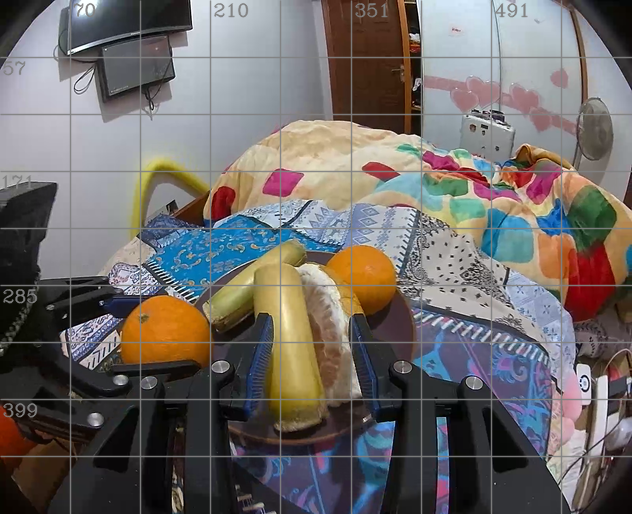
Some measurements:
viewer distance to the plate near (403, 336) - 6.7 inches.
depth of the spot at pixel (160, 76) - 30.3 inches.
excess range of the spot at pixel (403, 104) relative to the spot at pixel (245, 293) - 67.8 inches.
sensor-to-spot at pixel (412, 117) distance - 61.9 inches.
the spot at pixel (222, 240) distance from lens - 12.9 inches.
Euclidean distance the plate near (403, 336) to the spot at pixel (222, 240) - 10.4 inches.
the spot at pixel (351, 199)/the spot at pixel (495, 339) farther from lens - The spot at pixel (351, 199).
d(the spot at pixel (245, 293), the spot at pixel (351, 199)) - 13.5 inches.
